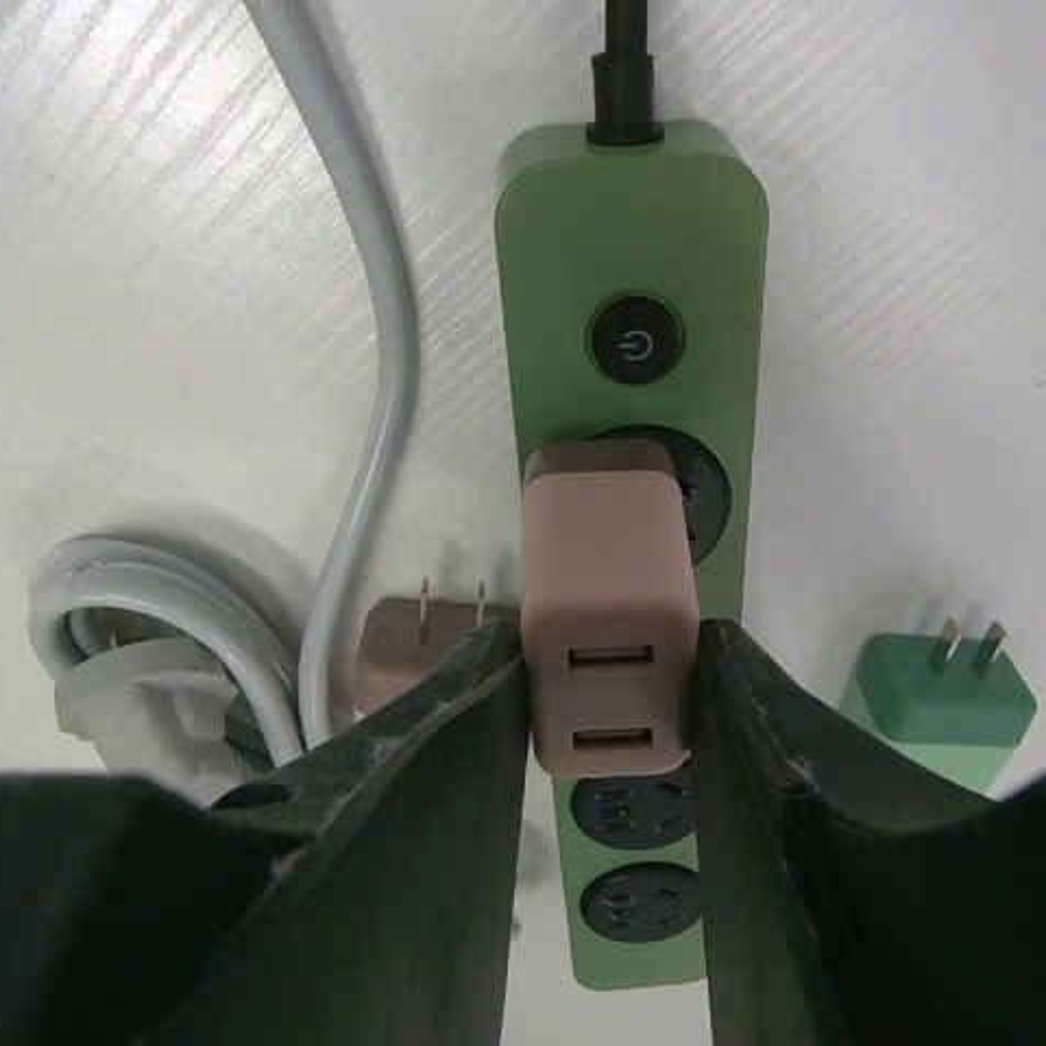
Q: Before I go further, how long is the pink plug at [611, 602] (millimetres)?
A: 56mm
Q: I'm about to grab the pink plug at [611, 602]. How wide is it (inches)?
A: 1.0in
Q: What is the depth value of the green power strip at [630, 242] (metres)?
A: 0.138m
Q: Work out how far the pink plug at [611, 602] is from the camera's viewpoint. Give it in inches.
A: 4.9in
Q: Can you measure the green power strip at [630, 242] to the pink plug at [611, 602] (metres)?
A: 0.058m
